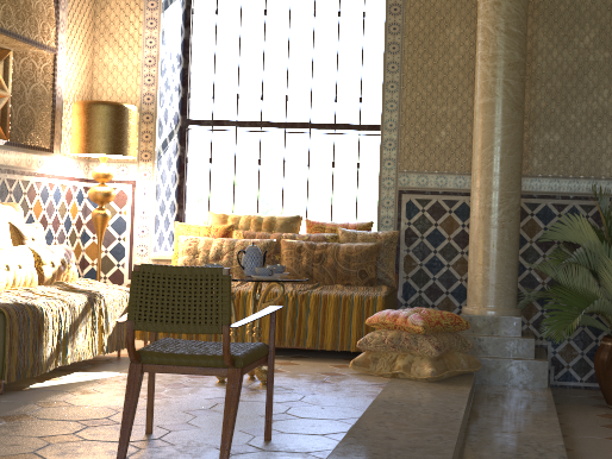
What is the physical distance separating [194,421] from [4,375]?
6.03ft

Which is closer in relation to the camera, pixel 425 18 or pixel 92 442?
pixel 92 442

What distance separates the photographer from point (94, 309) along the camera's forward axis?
10374 mm

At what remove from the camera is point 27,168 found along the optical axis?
11.9 meters

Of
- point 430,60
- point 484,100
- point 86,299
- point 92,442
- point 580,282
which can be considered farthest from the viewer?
point 430,60

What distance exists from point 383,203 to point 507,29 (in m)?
2.62

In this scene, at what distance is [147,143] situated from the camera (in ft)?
44.0

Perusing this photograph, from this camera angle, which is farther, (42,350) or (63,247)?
(63,247)

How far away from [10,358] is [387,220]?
5365mm

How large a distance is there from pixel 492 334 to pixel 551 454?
3.81 m

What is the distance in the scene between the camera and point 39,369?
930 cm

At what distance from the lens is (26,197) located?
39.2ft

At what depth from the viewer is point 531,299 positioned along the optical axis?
38.7 feet

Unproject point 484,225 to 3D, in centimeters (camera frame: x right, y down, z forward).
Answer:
(200, -5, 1171)

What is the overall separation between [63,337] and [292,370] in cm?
229

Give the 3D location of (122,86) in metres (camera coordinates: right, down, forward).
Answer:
(-2.28, -1.80, 13.48)

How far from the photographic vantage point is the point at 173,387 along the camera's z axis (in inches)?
374

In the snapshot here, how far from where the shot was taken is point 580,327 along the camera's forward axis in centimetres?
1237

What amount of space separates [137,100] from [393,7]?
340cm

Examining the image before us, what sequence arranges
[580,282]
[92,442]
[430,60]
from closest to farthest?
[92,442]
[580,282]
[430,60]

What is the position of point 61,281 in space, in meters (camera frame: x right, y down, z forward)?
(-2.46, 0.52, 11.00)

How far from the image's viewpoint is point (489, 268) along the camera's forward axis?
1167cm

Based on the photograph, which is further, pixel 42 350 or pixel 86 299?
pixel 86 299
